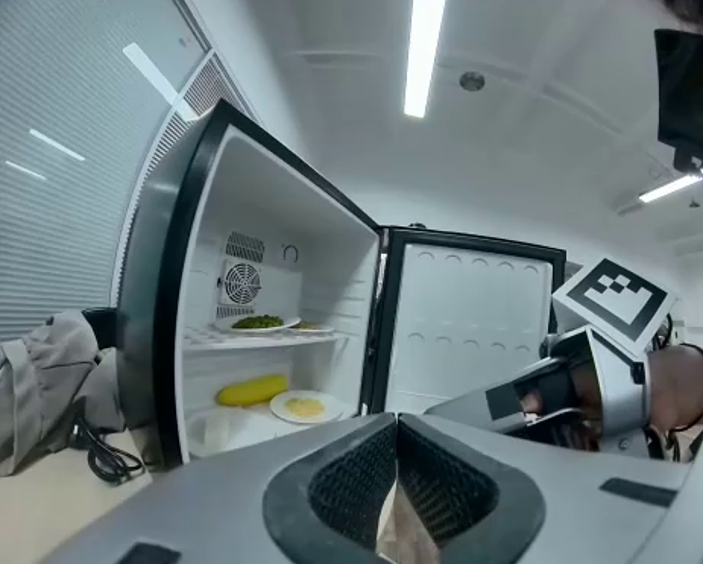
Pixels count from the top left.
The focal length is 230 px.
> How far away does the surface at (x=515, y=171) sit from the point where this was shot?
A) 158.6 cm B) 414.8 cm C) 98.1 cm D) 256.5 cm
D
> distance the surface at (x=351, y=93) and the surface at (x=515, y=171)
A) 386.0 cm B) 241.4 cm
B
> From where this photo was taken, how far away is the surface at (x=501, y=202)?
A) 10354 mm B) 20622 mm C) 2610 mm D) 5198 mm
C
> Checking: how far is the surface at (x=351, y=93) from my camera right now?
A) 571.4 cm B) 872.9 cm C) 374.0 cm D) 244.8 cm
D
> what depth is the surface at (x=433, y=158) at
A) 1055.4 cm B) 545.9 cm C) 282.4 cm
C
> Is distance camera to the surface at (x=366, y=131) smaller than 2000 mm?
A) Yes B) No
B
